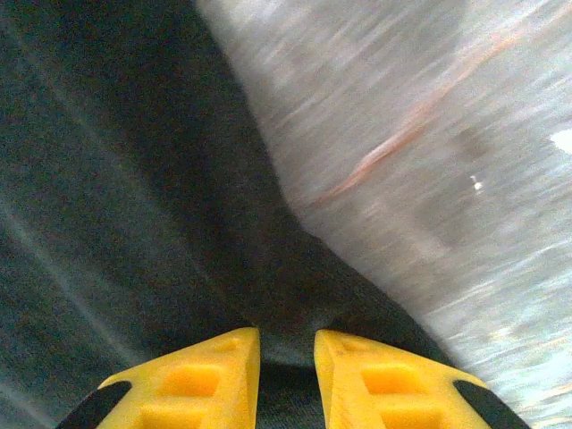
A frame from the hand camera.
- how far is it the spot at pixel x=391, y=337 to the hem at x=287, y=304
A rough figure will do.
- Taking depth into account, the spot at pixel x=391, y=337 and the hem at x=287, y=304 are 3 cm apart.
- Please report the distance between the lens and the hem at x=287, y=304. A rough figure will do.
- The hem at x=287, y=304 lies at roughly 8 cm from the camera.
- Check which of the spot at pixel x=6, y=305 and the spot at pixel x=150, y=109 is farther from the camera.
- Comparing how far the spot at pixel x=6, y=305 and the spot at pixel x=150, y=109 are from the camera, the farther is the spot at pixel x=6, y=305.
- how far is it the spot at pixel x=437, y=355 to the spot at pixel x=180, y=322
A rough figure will do.
- The spot at pixel x=180, y=322 lies at a distance from the spot at pixel x=437, y=355 of about 6 cm.
- The spot at pixel x=171, y=396 is how far from the camera? A rough figure will do.
- The depth of the spot at pixel x=171, y=396 is 6 cm.
- In terms of depth, which comes first from the camera: the spot at pixel x=437, y=355 or the spot at pixel x=137, y=71?
- Comparing the spot at pixel x=437, y=355 with the spot at pixel x=137, y=71, the nearer to the camera is the spot at pixel x=137, y=71.
